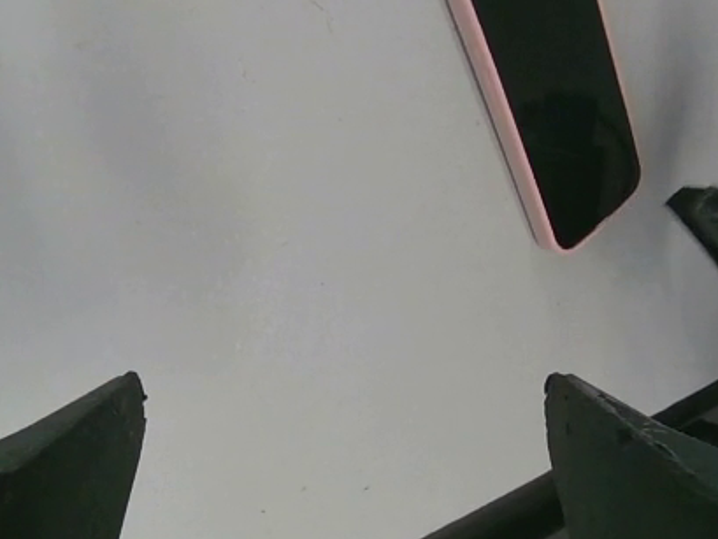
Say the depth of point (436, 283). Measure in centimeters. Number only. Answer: 31.8
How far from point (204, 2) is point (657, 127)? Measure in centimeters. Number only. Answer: 26.3
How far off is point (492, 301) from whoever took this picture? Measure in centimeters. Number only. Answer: 34.0
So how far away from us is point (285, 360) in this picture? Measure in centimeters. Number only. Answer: 28.2
